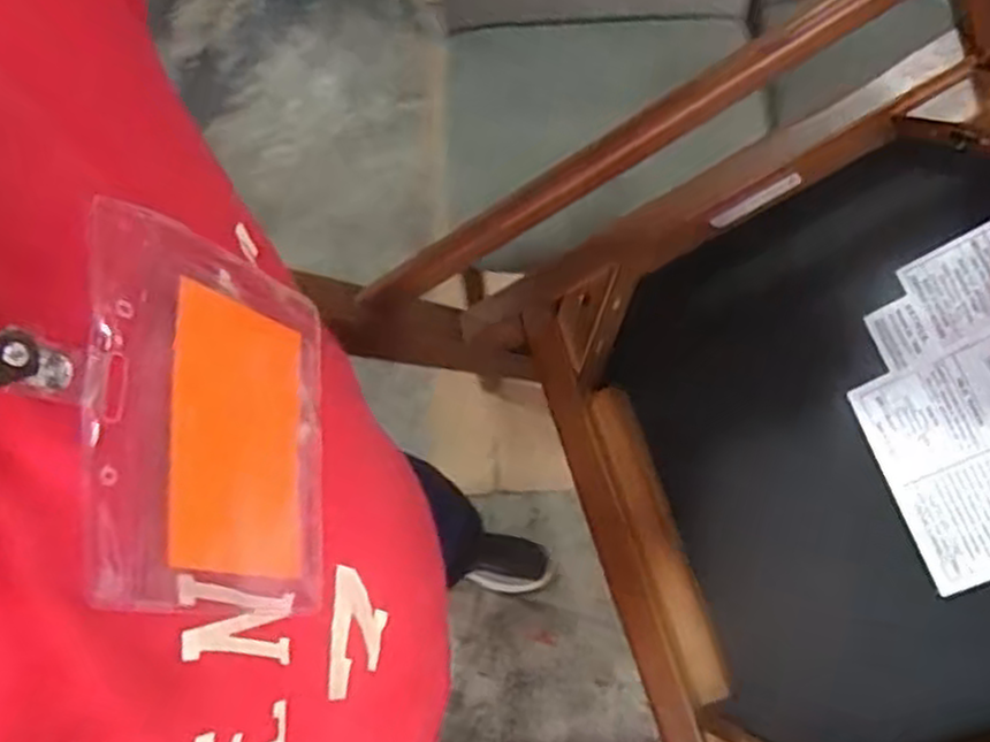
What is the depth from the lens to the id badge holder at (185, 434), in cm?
23.5
